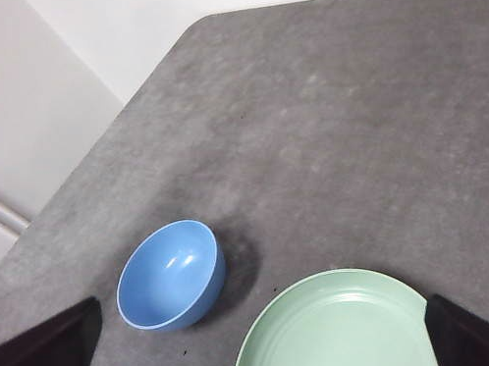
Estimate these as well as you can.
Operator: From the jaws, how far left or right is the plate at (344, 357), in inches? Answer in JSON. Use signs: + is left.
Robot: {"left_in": -2.9}
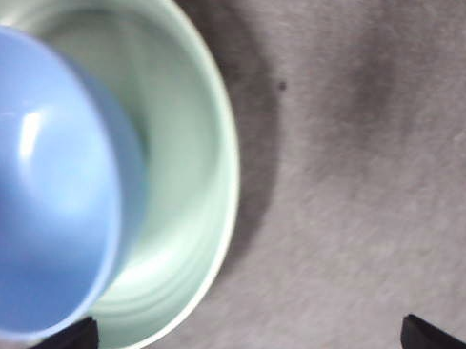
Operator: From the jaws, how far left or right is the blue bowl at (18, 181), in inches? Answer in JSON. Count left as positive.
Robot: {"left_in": 5.1}
